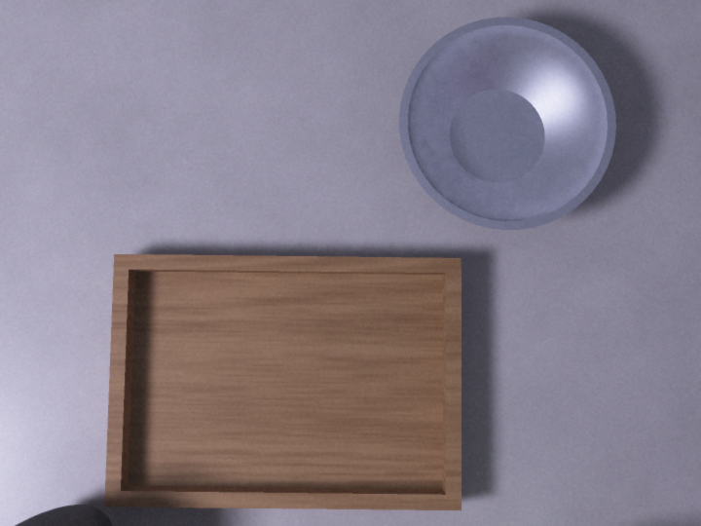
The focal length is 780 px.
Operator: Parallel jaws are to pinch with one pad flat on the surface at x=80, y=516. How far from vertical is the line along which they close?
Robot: Roughly 86°.
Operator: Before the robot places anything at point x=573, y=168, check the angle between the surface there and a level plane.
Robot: Roughly 46°.
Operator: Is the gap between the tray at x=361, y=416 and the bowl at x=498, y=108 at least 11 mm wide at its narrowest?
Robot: Yes.
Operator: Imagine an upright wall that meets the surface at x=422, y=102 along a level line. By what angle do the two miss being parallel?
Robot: Roughly 41°.
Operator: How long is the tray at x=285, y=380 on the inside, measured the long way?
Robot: Roughly 174 mm.
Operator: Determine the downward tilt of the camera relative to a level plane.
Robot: Roughly 85°.
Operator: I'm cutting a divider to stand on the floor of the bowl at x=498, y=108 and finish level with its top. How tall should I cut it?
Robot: Roughly 29 mm.
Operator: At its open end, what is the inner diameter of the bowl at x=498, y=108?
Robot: Roughly 109 mm.
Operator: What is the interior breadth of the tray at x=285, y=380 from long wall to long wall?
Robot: Roughly 119 mm.
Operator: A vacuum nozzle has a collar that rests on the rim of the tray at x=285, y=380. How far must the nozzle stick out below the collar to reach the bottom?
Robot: Roughly 14 mm.
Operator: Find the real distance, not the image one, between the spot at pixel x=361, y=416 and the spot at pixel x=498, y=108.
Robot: Roughly 194 mm.
